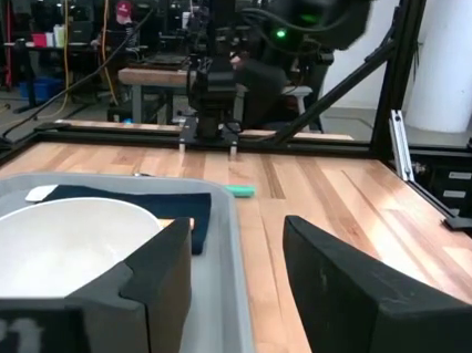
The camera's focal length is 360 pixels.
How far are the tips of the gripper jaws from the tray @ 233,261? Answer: The gap is 271 mm.
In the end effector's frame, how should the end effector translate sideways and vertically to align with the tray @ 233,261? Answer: Go 14 mm right and 159 mm down.
